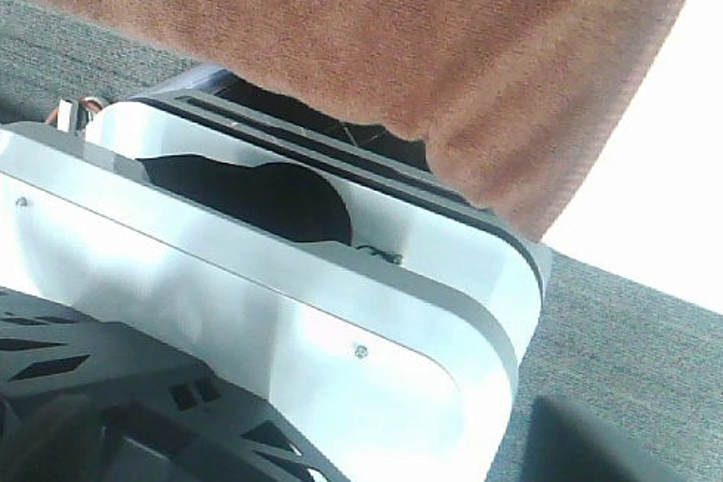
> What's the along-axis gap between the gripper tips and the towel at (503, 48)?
About 14.7 centimeters.
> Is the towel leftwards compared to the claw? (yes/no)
No.
